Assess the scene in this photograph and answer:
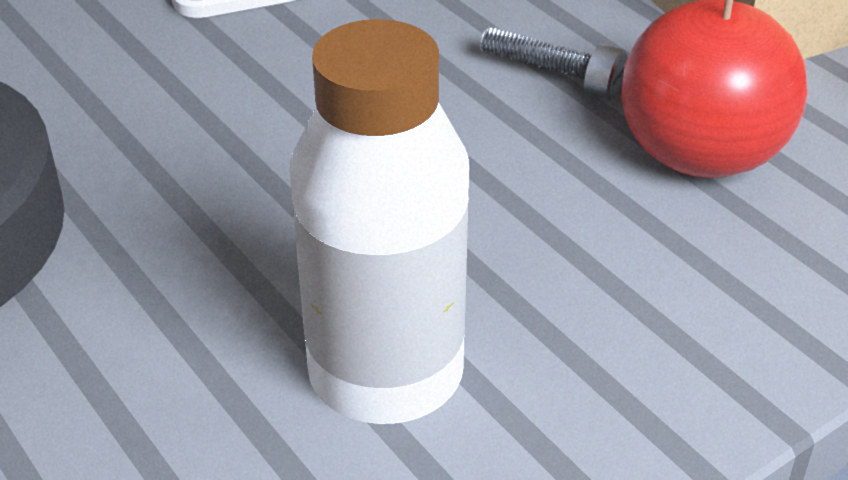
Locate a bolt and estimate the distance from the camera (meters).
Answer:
(568, 62), 0.472 meters

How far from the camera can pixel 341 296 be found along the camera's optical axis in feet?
1.084

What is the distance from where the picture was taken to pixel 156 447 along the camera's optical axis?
1.164ft

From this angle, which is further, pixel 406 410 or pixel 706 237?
pixel 706 237

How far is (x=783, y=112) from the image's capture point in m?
0.410

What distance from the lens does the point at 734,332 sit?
387 millimetres

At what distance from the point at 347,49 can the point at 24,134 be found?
143mm

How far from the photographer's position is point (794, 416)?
1.189ft

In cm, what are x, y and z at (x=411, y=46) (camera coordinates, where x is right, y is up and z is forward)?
(-0.3, 4.6, 30.8)

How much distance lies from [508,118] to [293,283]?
111mm

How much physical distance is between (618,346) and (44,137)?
7.44 inches

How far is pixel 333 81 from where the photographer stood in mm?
297

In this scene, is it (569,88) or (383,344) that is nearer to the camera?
(383,344)

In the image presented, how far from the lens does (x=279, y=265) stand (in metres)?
0.409

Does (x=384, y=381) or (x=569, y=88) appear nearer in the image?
(x=384, y=381)

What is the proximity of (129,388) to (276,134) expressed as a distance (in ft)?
0.405

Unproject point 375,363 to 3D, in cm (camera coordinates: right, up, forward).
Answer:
(-1.3, -3.3, 34.4)

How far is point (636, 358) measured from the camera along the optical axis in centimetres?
37.9
